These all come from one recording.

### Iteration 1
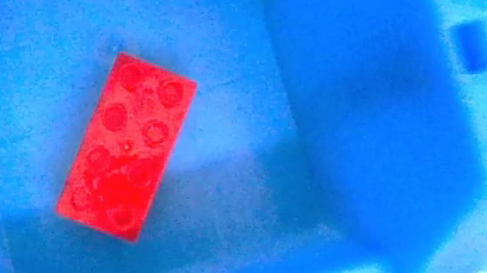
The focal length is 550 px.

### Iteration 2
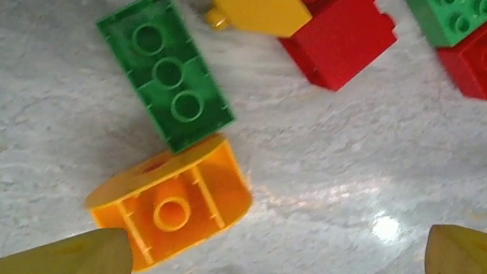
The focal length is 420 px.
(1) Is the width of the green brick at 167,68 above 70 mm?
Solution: No
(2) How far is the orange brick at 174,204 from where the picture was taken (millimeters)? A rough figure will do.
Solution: Roughly 168 mm from the viewpoint.
